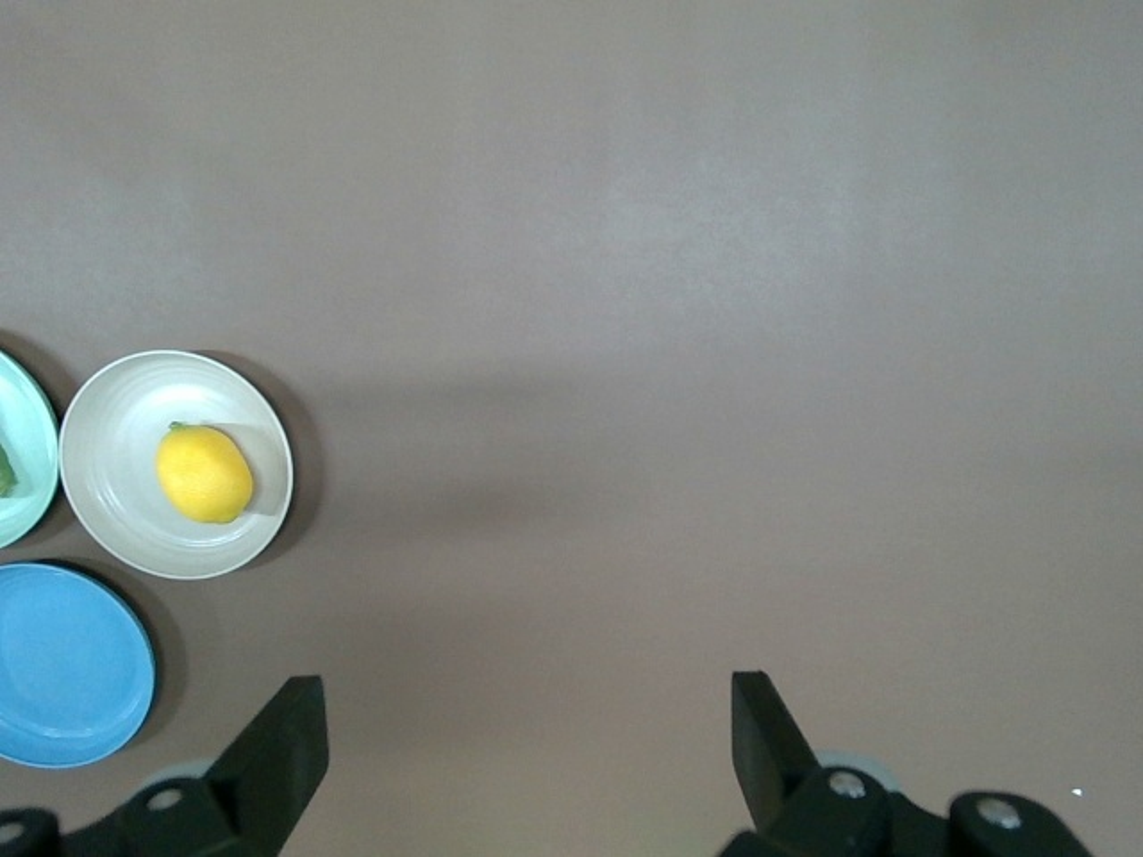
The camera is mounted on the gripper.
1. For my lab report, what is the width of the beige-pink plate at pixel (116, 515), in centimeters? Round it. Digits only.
19
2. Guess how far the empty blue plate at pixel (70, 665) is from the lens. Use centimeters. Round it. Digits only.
63
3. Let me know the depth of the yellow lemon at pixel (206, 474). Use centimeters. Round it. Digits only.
54
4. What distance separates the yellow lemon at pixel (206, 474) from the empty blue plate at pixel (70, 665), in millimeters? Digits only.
265
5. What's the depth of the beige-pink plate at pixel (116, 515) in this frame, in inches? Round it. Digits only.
23
